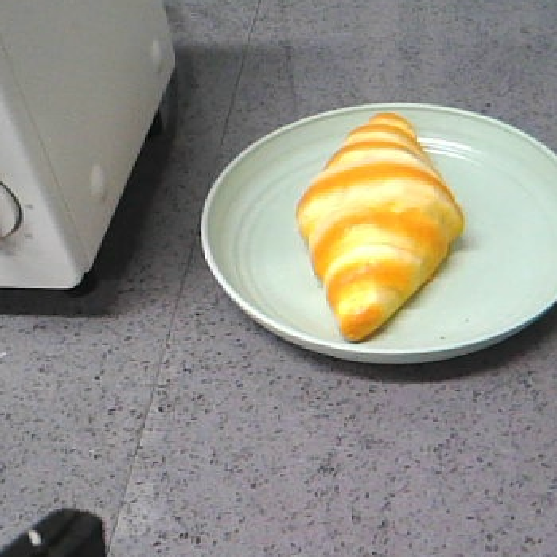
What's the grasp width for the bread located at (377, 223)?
0.076 meters
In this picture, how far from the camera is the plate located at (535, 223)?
0.415 meters
